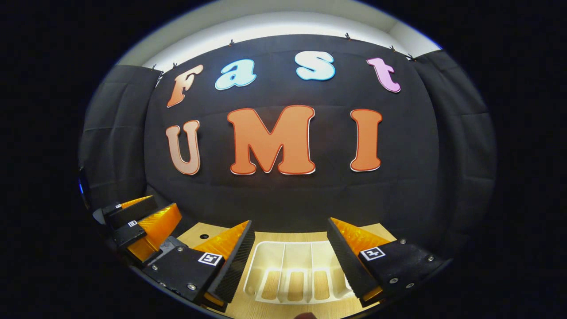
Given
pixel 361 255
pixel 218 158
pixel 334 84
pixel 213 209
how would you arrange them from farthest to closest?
1. pixel 213 209
2. pixel 218 158
3. pixel 334 84
4. pixel 361 255

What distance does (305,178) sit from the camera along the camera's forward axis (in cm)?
57.1

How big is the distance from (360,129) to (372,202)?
1.333 feet

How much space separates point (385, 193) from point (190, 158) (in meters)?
1.002

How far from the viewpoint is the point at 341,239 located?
0.310 feet

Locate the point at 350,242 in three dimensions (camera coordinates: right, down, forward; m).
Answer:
(0.052, 0.072, 0.087)

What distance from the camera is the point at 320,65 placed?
18.95 inches

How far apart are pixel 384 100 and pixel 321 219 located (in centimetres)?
72.3

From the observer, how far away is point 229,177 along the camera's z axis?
601 mm

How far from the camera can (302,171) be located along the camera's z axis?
56.1 cm

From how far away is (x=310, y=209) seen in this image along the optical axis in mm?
607

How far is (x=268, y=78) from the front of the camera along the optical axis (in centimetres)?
51.1

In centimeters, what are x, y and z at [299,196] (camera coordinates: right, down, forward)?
(6.5, 16.4, 59.4)

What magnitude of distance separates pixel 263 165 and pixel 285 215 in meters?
0.295

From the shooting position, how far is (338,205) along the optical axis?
59.3cm

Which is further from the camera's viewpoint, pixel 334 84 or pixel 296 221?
pixel 296 221

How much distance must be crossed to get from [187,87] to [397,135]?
3.715ft

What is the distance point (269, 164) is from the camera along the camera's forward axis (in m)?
0.564

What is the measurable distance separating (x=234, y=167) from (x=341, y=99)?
560 millimetres

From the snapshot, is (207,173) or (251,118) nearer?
(251,118)

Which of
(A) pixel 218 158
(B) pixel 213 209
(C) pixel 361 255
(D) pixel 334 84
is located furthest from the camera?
(B) pixel 213 209

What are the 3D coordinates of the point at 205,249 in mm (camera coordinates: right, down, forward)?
(-61, 76, 76)
